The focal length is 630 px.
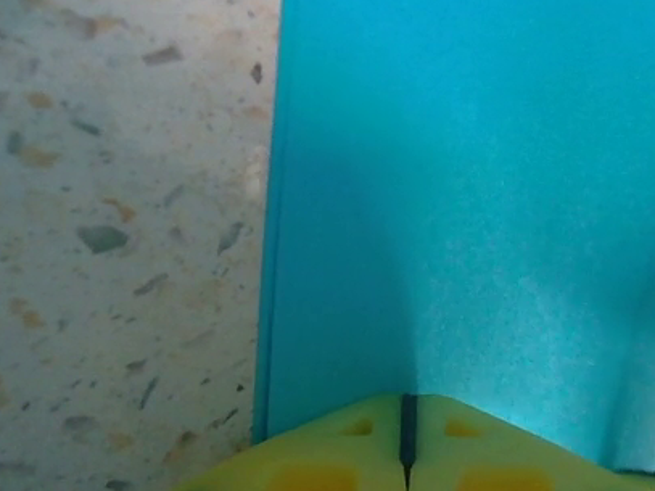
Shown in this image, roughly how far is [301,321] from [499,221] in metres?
0.03

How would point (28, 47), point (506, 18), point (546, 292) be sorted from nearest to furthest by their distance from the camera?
point (28, 47)
point (506, 18)
point (546, 292)

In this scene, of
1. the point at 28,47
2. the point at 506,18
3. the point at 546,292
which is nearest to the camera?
the point at 28,47

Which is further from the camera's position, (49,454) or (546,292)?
(546,292)

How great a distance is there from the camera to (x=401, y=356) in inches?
3.50

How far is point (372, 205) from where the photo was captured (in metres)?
0.08

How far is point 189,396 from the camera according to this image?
0.07m

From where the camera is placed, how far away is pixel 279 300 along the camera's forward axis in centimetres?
7.4

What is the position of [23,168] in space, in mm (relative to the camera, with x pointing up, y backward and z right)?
(7, -55, -25)

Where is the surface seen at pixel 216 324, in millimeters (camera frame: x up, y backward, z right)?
(-9, -71, -12)

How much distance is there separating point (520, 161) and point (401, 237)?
2.2 centimetres

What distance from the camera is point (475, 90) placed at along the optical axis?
0.08 meters

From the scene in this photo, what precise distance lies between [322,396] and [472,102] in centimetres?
4.3

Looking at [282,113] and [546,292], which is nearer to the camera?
[282,113]

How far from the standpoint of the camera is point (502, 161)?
8.5cm

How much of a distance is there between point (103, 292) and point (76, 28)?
0.080 feet

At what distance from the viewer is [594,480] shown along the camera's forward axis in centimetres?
6.4

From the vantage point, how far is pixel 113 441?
7.0cm

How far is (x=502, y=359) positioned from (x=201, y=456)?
5.2 centimetres

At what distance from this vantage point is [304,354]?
8.0 cm

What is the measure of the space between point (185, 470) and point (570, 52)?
0.244 ft

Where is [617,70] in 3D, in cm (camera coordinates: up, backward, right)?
(2.7, -9.2, 4.5)
